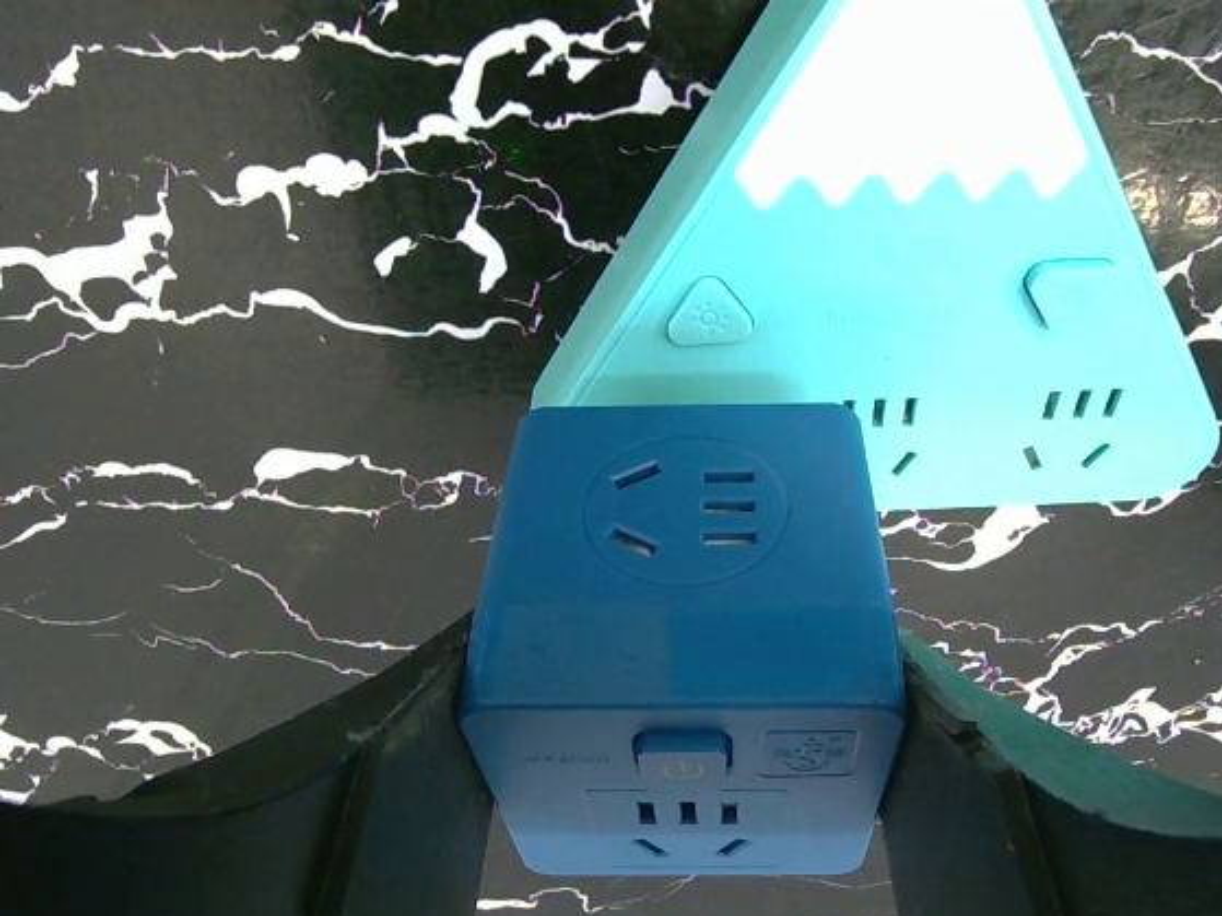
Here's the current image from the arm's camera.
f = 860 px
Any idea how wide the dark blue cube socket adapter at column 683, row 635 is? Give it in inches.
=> 2 inches
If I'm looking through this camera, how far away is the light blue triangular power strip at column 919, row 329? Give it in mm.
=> 160 millimetres
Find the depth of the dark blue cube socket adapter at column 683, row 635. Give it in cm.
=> 12 centimetres
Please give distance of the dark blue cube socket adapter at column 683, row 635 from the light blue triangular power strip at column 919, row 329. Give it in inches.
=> 3 inches
